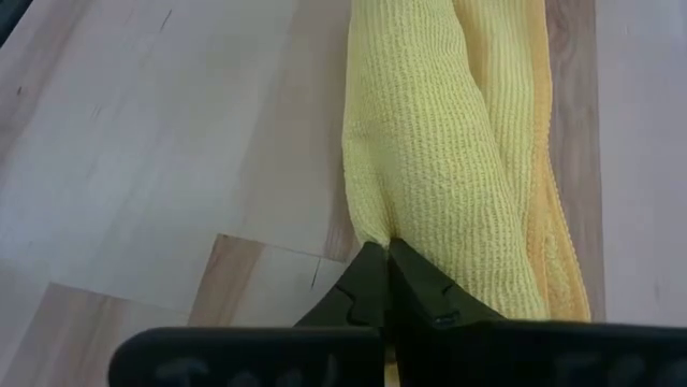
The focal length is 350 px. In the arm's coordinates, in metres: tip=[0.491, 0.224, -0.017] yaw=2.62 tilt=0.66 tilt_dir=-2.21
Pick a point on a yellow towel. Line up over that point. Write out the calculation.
Yellow towel: at (452, 184)
Where the gripper would land: (379, 253)
Gap right in the picture ≈ 0.016 m
Gap up in the picture ≈ 0.016 m
Picture right, in the arm's axes = (cos(yaw), sin(yaw)) = (cos(2.62), sin(2.62)) = (-0.867, 0.498)
Picture up, in the arm's axes = (-sin(yaw), cos(yaw)) = (-0.498, -0.867)
Move = gap right × picture right + gap up × picture up = 0.016 × (-0.867, 0.498) + 0.016 × (-0.498, -0.867) = (-0.022, -0.006) m
Goal = tip + move = (0.491, 0.224) + (-0.022, -0.006) = (0.469, 0.218) m
Length of the move = √((-0.022)² + (-0.006)²) = 0.023 m
Lined up already (within 0.02 m)? 0.023 ≥ 0.02, so no
